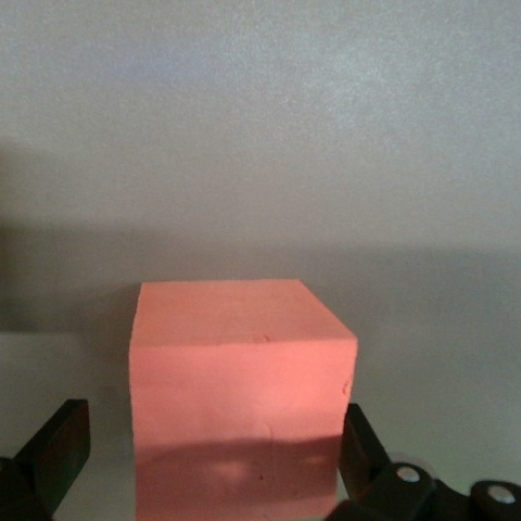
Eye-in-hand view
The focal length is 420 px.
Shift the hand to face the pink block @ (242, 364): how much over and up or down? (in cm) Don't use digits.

Right one centimetre / up four centimetres.

